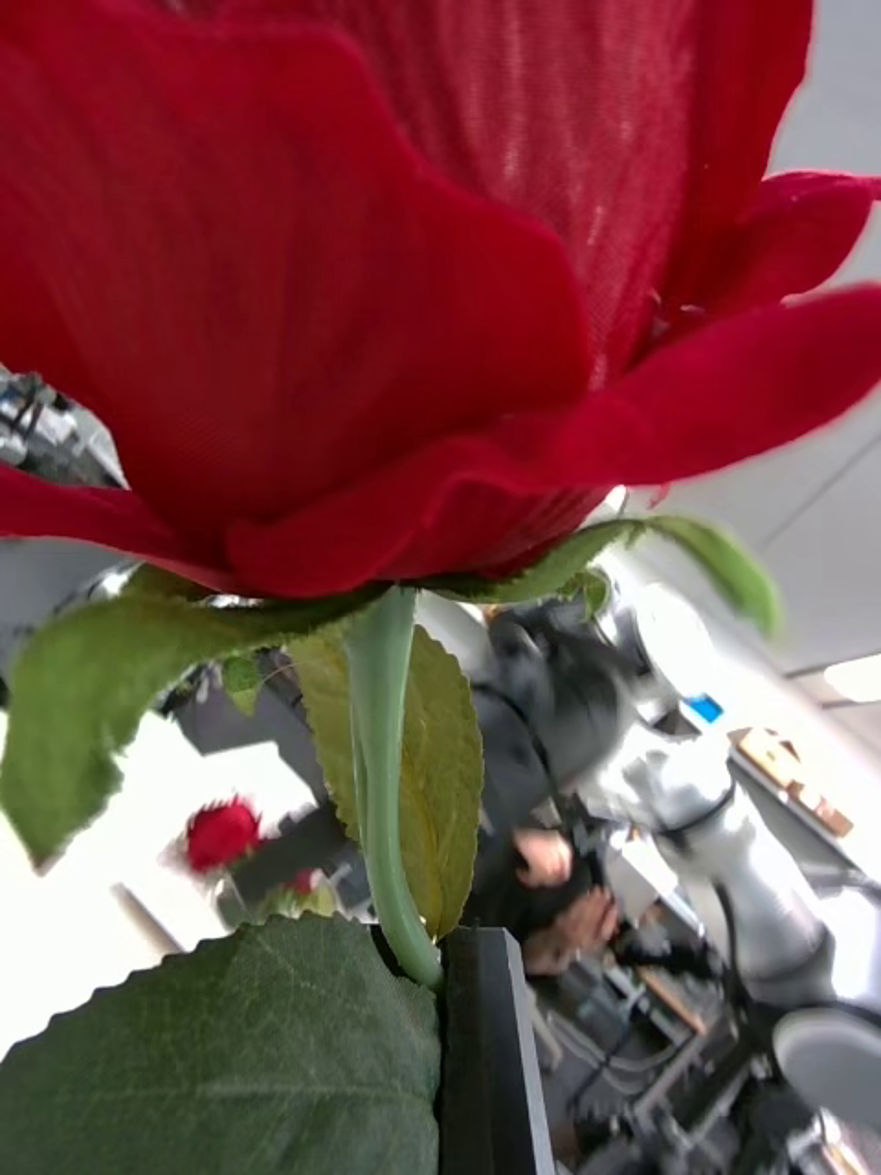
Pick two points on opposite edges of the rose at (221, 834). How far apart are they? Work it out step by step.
Actual size ≈ 7.3 cm
Edge pixels: (186, 846), (258, 822)
Size in the image = √((258 − 186)² + (846 − 822)²) = 76 px
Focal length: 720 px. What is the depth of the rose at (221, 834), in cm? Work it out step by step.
Depth = focal length × actual size ÷ size in the image = 720 × 7.3 ÷ 76 = 69.2 cm
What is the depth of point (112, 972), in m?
0.549
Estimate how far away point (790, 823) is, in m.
5.228
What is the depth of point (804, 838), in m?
5.173
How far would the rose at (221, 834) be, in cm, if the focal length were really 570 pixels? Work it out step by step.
Depth = focal length × actual size ÷ size in the image = 570 × 7.3 ÷ 76 = 54.8 cm
